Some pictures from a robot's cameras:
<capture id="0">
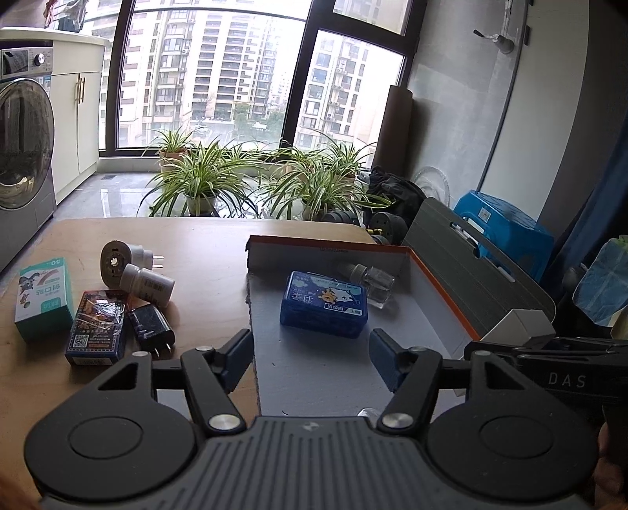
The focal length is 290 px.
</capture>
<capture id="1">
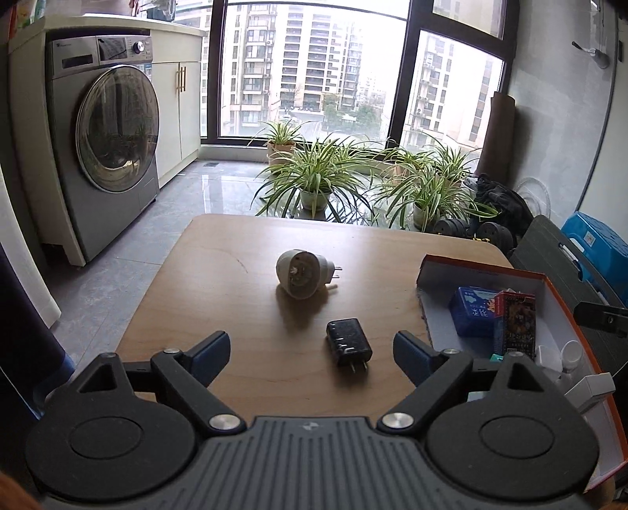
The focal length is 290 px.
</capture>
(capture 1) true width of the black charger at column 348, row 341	3.7 centimetres
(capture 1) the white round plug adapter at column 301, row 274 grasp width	5.8 centimetres
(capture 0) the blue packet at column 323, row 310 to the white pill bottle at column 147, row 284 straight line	17.8 centimetres
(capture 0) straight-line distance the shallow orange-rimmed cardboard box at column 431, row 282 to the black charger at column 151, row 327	32.1 centimetres
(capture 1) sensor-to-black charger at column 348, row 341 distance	27.1 centimetres
